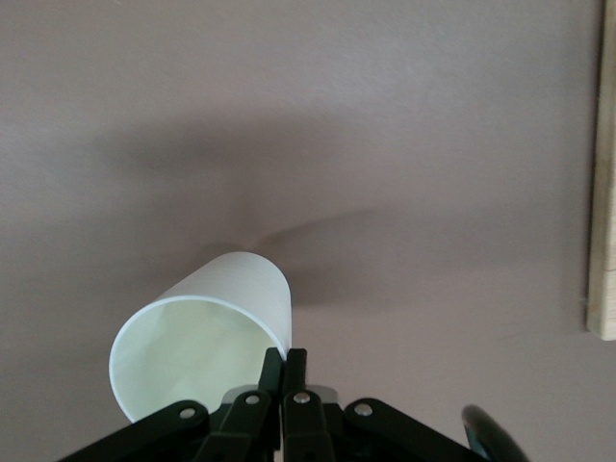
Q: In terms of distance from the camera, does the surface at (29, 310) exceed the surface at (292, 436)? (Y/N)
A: Y.
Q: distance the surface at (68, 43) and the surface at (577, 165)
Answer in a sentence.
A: The direct distance between the surface at (68, 43) and the surface at (577, 165) works out to 310 mm.
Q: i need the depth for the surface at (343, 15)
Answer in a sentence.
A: The distance from the camera to the surface at (343, 15) is 205 mm.
